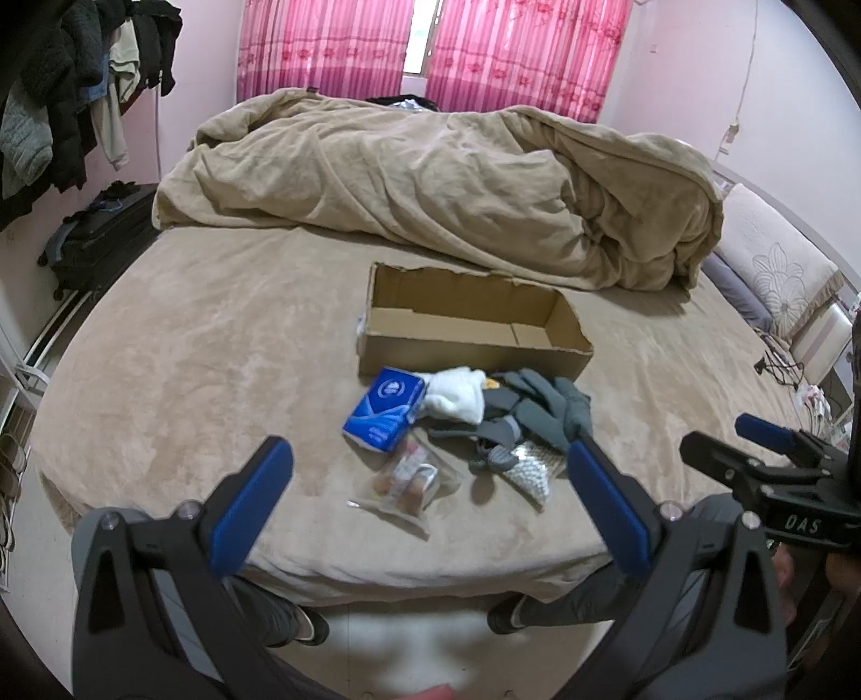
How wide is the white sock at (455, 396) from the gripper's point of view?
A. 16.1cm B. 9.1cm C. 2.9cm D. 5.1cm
D. 5.1cm
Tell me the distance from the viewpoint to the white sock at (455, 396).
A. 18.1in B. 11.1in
B. 11.1in
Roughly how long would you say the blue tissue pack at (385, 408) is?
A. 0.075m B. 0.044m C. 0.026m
A. 0.075m
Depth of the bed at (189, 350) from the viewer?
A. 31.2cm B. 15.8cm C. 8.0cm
A. 31.2cm
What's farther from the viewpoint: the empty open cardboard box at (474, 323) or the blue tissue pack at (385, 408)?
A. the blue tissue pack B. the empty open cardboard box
B. the empty open cardboard box
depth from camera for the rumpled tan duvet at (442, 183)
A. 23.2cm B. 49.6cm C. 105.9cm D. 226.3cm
B. 49.6cm
